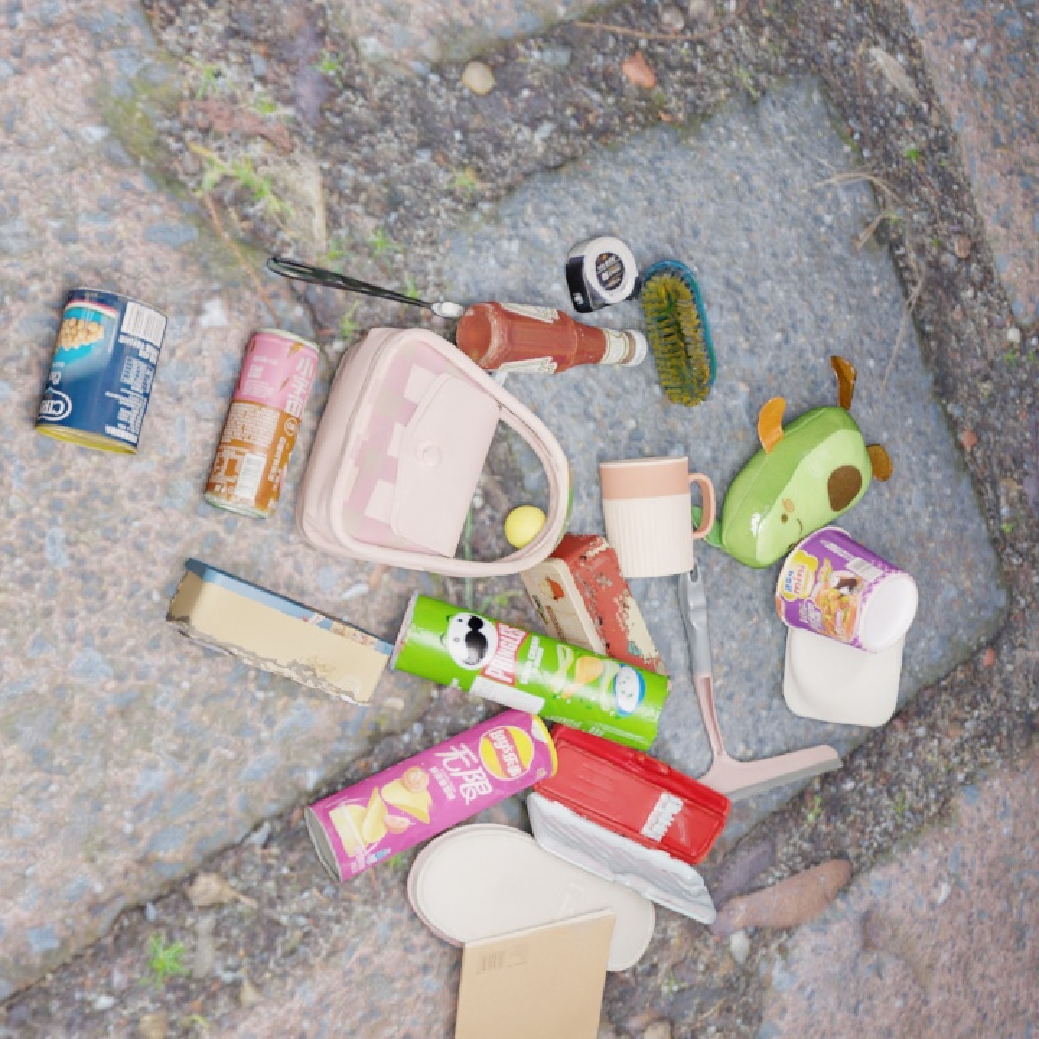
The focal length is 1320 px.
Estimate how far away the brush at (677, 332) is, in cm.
126.3
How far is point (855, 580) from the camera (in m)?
1.240
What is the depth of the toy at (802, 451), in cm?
132.4
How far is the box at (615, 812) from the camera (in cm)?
120.8
